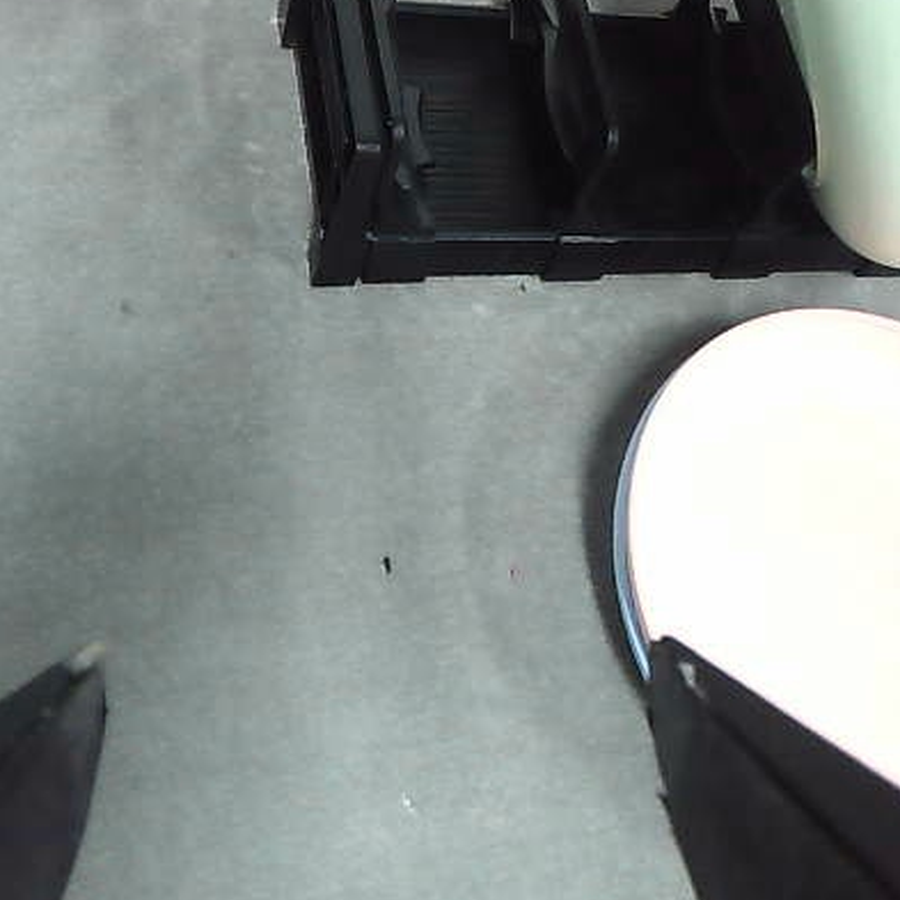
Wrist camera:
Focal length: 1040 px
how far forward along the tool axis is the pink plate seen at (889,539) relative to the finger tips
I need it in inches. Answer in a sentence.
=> Projected onto the approach axis, the distance from the fingertips to the pink plate seen at (889,539) comes to 9.1 in.
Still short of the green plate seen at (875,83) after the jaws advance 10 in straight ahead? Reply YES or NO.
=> NO.
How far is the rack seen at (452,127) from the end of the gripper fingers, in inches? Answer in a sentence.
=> The rack seen at (452,127) lies roughly 12.5 in from the fingertips.
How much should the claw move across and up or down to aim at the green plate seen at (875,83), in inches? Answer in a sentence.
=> Lining the jaws up with the green plate seen at (875,83) requires a translation of 5.2 in right and 2.3 in up.
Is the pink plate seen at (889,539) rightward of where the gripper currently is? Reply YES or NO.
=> YES.
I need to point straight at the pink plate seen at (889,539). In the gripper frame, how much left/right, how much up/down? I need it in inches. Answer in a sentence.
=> To line the gripper up with the pink plate seen at (889,539) in its own frame, it should move 7.2 in right and 3.9 in down.
